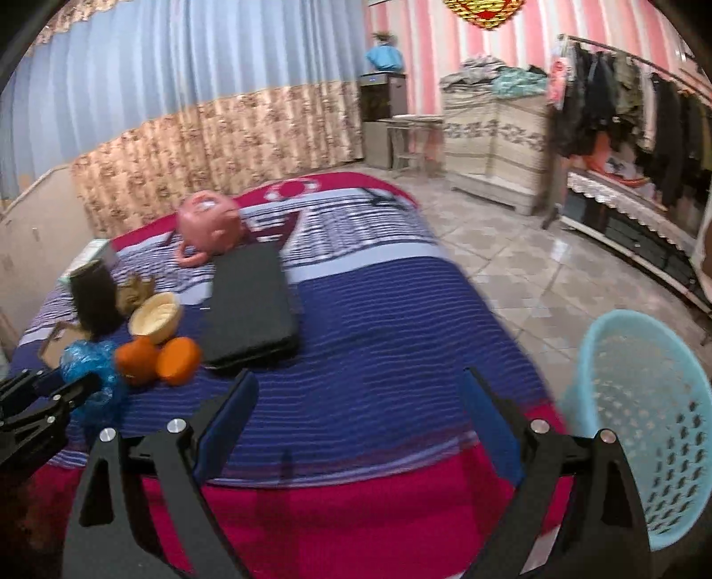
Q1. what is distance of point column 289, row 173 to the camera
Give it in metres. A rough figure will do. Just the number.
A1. 2.5

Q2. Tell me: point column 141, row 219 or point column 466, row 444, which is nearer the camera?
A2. point column 466, row 444

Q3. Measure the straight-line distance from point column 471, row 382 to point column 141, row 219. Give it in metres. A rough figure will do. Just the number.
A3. 2.5

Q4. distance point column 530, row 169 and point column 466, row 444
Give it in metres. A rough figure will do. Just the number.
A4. 1.8

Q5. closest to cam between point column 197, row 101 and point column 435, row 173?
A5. point column 197, row 101

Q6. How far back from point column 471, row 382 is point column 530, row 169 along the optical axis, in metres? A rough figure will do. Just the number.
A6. 1.3

